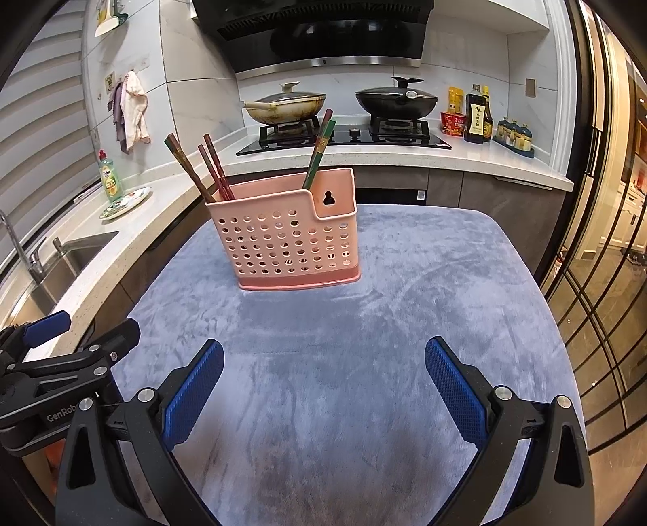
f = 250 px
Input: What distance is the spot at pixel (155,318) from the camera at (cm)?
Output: 33.6 cm
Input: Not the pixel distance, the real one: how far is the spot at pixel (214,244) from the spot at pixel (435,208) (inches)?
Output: 18.6 in
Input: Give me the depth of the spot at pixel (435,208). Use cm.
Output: 49.6 cm
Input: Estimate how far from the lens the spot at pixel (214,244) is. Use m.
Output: 0.479 m
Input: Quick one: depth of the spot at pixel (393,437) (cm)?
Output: 18.9 cm
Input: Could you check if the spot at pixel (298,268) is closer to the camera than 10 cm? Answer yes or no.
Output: no
